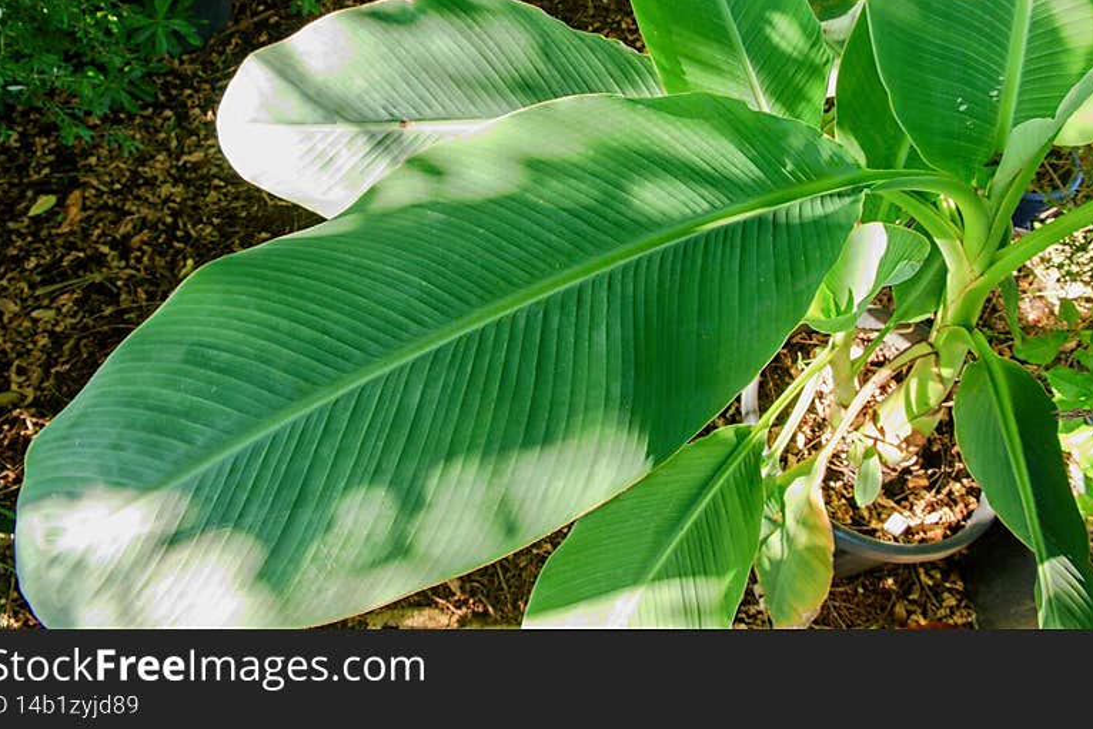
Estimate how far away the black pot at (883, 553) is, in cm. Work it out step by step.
Opposite edges: (834, 552), (993, 524)
Real span ~ 22.1 cm
Span in the image = sqrt((993 - 834)**2 + (552 - 524)**2) = 161 px
Focal length ~ 880 px
Distance from the camera = focal length * real span / span in the image = 880 * 22.1 / 161 = 120.8 cm
